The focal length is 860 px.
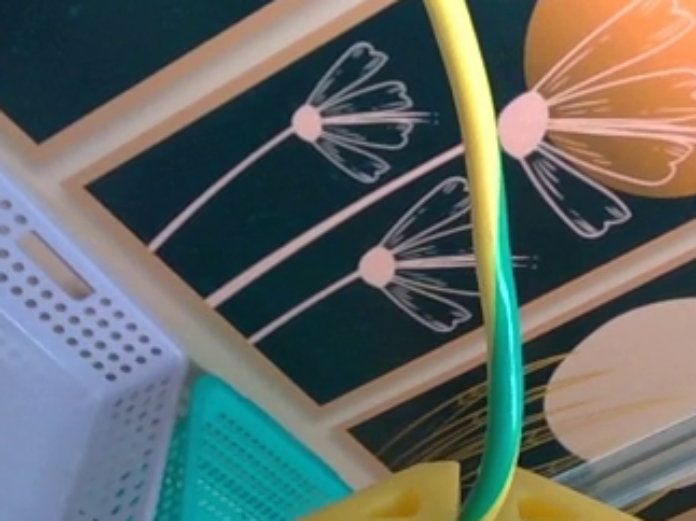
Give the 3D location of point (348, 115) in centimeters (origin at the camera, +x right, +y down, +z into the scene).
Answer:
(0.1, -10.5, 61.6)

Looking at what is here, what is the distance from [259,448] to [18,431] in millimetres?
191

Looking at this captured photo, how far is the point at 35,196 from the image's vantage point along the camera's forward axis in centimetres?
64.2

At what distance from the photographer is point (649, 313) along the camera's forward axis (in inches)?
30.28

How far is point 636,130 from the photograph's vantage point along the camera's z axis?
0.64 metres

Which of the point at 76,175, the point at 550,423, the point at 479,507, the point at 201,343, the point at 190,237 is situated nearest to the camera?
the point at 479,507

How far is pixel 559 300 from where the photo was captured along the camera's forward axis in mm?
749

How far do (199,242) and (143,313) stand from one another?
0.07 metres

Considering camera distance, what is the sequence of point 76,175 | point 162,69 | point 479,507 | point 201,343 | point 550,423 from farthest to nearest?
point 550,423, point 201,343, point 76,175, point 162,69, point 479,507

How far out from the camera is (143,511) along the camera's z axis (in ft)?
1.95

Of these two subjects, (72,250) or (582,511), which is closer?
(582,511)

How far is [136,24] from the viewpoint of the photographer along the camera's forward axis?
56.5 centimetres

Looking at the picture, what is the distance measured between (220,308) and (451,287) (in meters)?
0.19

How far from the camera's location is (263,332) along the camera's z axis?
2.460 ft

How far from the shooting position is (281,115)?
2.011 ft

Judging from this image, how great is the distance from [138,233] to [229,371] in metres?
0.17

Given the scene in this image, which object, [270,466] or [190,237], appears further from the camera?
[270,466]

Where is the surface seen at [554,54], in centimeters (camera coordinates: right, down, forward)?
(14.8, -14.8, 59.1)

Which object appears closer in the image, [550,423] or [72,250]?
[72,250]

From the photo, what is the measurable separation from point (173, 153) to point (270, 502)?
0.34 meters

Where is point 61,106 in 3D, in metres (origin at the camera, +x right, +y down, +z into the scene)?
(-0.193, -0.106, 0.601)

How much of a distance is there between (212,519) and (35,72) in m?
0.41

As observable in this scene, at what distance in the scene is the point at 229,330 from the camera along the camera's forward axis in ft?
2.44
